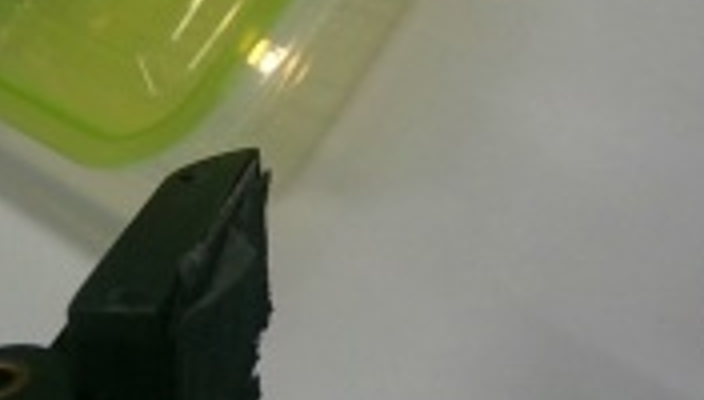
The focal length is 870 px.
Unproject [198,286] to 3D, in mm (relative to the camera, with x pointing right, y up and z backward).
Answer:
(-13, -7, -78)

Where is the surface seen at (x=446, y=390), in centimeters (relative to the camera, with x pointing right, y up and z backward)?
(1.9, -3.8, -17.3)

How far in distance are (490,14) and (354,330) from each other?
83 millimetres

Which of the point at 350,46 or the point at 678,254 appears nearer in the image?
the point at 678,254

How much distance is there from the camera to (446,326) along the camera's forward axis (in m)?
0.179

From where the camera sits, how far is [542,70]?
196 millimetres

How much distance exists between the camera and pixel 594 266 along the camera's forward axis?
0.560 feet

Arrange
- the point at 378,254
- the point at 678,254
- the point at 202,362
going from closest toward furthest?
the point at 202,362 < the point at 678,254 < the point at 378,254

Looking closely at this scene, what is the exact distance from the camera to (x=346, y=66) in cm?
22.0

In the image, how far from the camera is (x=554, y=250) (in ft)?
0.577

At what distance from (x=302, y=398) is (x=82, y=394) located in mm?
116

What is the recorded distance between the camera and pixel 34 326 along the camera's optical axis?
0.226 meters

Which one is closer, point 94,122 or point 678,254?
point 678,254

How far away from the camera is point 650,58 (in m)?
0.185

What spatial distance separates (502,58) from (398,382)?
0.257ft

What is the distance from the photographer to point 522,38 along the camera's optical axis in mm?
202

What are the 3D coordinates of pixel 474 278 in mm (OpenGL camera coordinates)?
(26, -16, -181)

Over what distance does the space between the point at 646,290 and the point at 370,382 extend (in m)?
0.059

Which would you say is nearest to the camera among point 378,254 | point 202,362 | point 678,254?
point 202,362

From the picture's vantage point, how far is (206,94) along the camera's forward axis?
0.189 meters

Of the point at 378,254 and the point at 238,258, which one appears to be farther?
the point at 378,254

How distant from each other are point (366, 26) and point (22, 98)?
84 mm
